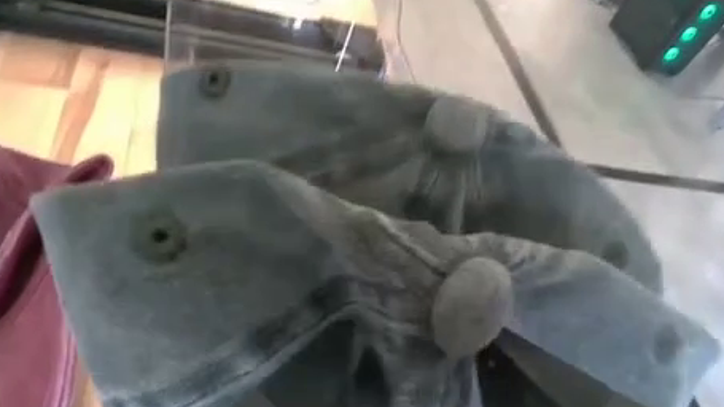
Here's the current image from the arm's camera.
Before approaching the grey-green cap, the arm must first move 0.6 inches to the left and 0.9 inches up.
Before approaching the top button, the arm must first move 0.4 inches to the right and 0.7 inches up.
